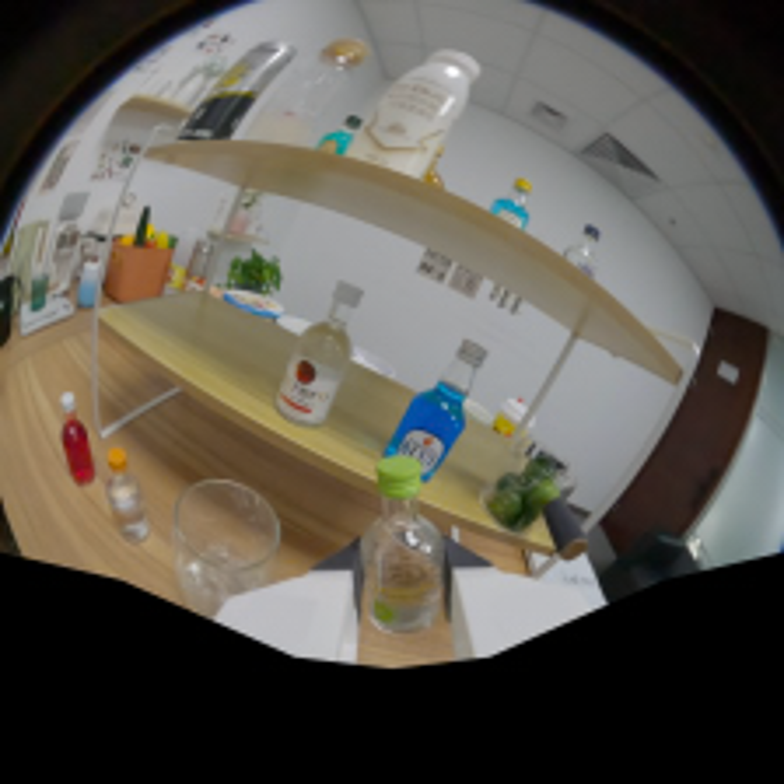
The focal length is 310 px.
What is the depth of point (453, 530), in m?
0.41
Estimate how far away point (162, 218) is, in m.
0.77
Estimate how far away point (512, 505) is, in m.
0.19
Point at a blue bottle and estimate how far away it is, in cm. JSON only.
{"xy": [435, 421], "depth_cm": 18.8}
